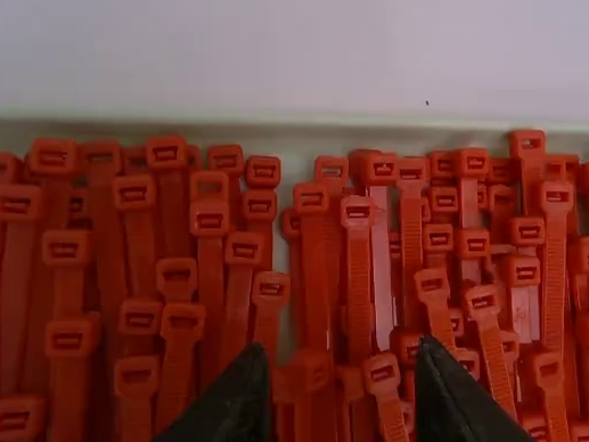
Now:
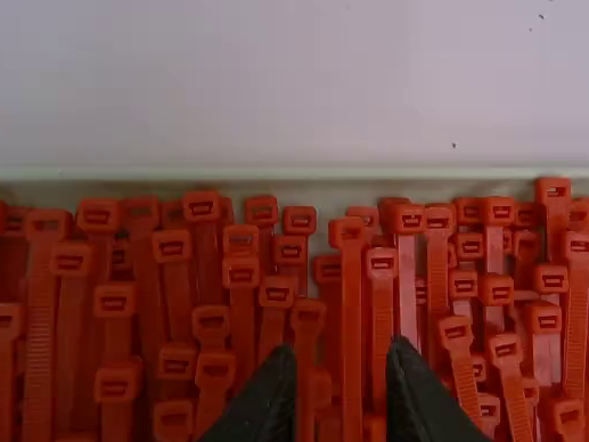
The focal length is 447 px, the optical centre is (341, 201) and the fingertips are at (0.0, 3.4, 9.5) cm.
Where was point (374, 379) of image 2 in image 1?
[351, 332]
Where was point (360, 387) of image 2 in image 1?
[332, 337]
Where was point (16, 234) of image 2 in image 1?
out of view
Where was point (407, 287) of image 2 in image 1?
[380, 241]
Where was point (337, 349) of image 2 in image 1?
[309, 304]
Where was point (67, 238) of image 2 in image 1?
[16, 182]
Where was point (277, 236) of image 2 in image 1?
[244, 190]
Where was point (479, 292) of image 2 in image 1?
[454, 245]
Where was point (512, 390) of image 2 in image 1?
[490, 343]
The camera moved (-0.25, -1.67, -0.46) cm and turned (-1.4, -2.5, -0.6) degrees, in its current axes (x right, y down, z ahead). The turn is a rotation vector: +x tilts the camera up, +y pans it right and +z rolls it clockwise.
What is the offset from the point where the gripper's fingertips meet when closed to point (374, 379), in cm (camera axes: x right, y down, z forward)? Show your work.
In image 1: (351, 332)
Lens distortion: small
With the camera's turn undone = (351, 332) rotated by (1.4, 2.5, 0.6) degrees = (369, 321)
Disparity in y = 321 − 379 = -58 px
Pixels from centre = 321 − 201 = 120 px
Depth = (focal length × move down − pixels from centre × move ahead) ÷ disparity = (447 × (-1.67) − 120 × (-0.46)) ÷ (-58) = (-746.49 − (-55.2)) ÷ (-58) = -691.29 ÷ (-58) = 11.9 cm
Right of the camera = (x − centre x) × depth ÷ focal length = (374 − 341) × 11.9 ÷ 447 = 0.9 cm
Down from the camera = (y − centre y) × depth ÷ focal length = (379 − 201) × 11.9 ÷ 447 = 4.7 cm
From the fingertips = (right, down, depth) − fingertips = (0.9, 4.7, 11.9) − (0.0, 3.4, 9.5) = (0.9, 1.3, 2.4) cm
Would the fingertips close on that exact spot? no
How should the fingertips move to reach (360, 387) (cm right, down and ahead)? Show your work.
In image 1: (332, 337)
Lens distortion: small
With the camera's turn undone = (332, 337) rotated by (1.4, 2.5, 0.6) degrees = (350, 325)
Disparity in y = 325 − 387 = -62 px
Pixels from centre = 325 − 201 = 124 px
Depth = (focal length × move down − pixels from centre × move ahead) ÷ disparity = (447 × (-1.67) − 124 × (-0.46)) ÷ (-62) = (-746.49 − (-57.04)) ÷ (-62) = -689.45 ÷ (-62) = 11.1 cm
Right of the camera = (x − centre x) × depth ÷ focal length = (360 − 341) × 11.1 ÷ 447 = 0.5 cm
Down from the camera = (y − centre y) × depth ÷ focal length = (387 − 201) × 11.1 ÷ 447 = 4.6 cm
From the fingertips = (right, down, depth) − fingertips = (0.5, 4.6, 11.1) − (0.0, 3.4, 9.5) = (0.5, 1.2, 1.6) cm
Would the fingertips close on that exact spot? no
